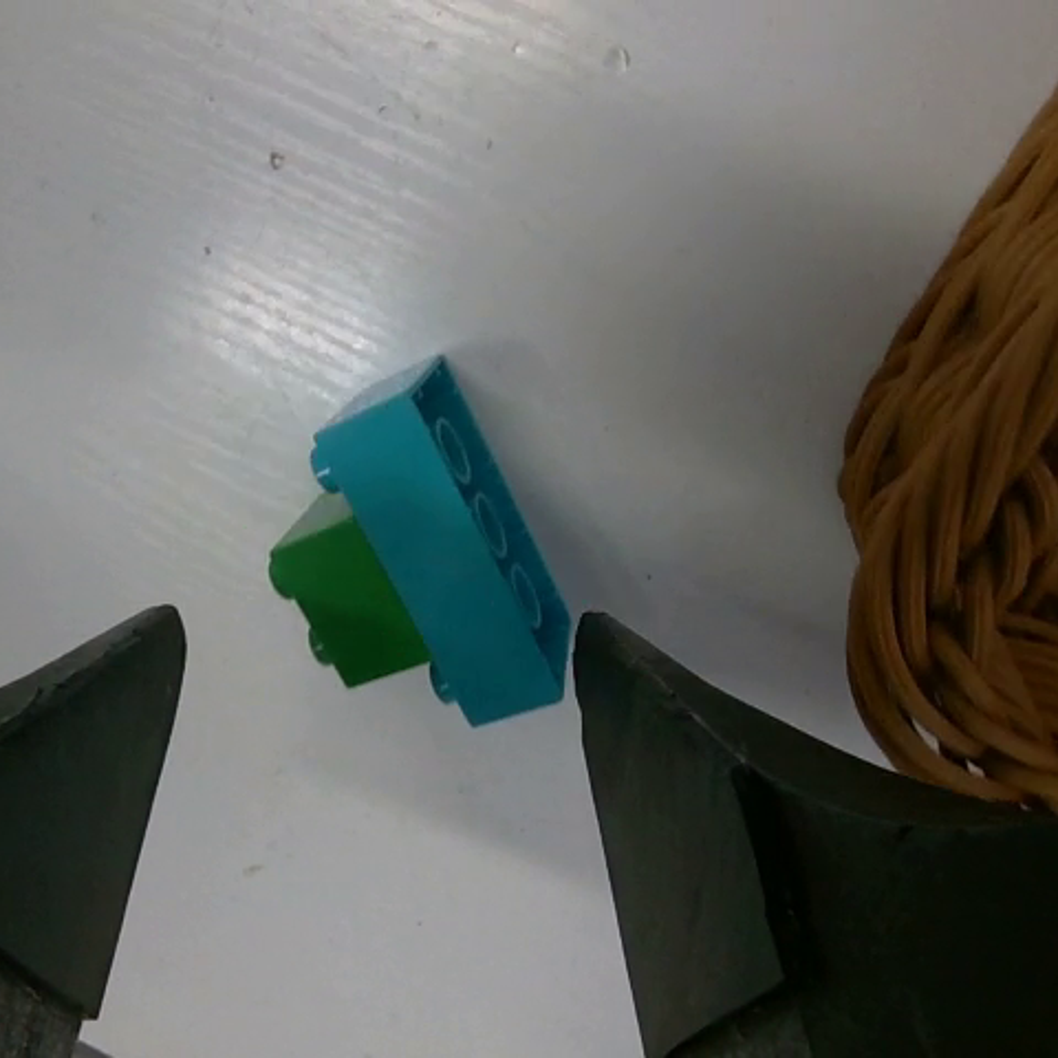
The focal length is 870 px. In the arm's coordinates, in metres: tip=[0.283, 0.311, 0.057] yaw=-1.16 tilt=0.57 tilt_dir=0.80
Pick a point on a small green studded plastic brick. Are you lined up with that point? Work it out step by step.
Small green studded plastic brick: pixel (344, 594)
Where the gripper would land: (390, 605)
Offset right in the picture ≈ -0.009 m
Offset up in the picture ≈ 0.001 m
Picture right, in the arm's axes = (cos(yaw), sin(yaw)) = (cos(-1.16), sin(-1.16)) = (0.399, -0.917)
Picture up, in the arm's axes = (-sin(yaw), cos(yaw)) = (0.917, 0.399)
Move = offset right · picture right + offset up · picture up = -0.009 · (0.399, -0.917) + 0.001 · (0.917, 0.399) = (-0.003, 0.009) m
Goal = tip + move = (0.283, 0.311) + (-0.003, 0.009) = (0.280, 0.320) m
Length of the move = √((-0.003)² + 0.009²) = 0.009 m
Lined up (within 0.02 m)? 0.009 < 0.02, so yes
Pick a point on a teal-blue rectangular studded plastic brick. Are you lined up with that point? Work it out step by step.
Teal-blue rectangular studded plastic brick: pixel (452, 543)
Where the gripper would land: (390, 605)
Offset right in the picture ≈ 0.011 m
Offset up in the picture ≈ 0.014 m
Picture right, in the arm's axes = (cos(yaw), sin(yaw)) = (cos(-1.16), sin(-1.16)) = (0.399, -0.917)
Picture up, in the arm's axes = (-sin(yaw), cos(yaw)) = (0.917, 0.399)
Move = offset right · picture right + offset up · picture up = 0.011 · (0.399, -0.917) + 0.014 · (0.917, 0.399) = (0.017, -0.005) m
Goal = tip + move = (0.283, 0.311) + (0.017, -0.005) = (0.300, 0.306) m
Length of the move = √(0.017² + (-0.005)²) = 0.018 m
Lined up (within 0.02 m)? 0.018 < 0.02, so yes
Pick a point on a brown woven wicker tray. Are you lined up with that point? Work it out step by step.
Brown woven wicker tray: pixel (984, 552)
Where the gripper would land: (390, 605)
Offset right in the picture ≈ 0.083 m
Offset up in the picture ≈ 0.029 m
Picture right, in the arm's axes = (cos(yaw), sin(yaw)) = (cos(-1.16), sin(-1.16)) = (0.399, -0.917)
Picture up, in the arm's axes = (-sin(yaw), cos(yaw)) = (0.917, 0.399)
Move = offset right · picture right + offset up · picture up = 0.083 · (0.399, -0.917) + 0.029 · (0.917, 0.399) = (0.060, -0.065) m
Goal = tip + move = (0.283, 0.311) + (0.060, -0.065) = (0.343, 0.246) m
Length of the move = √(0.060² + (-0.065)²) = 0.088 m
Lined up (within 0.02 m)? 0.088 ≥ 0.02, so no
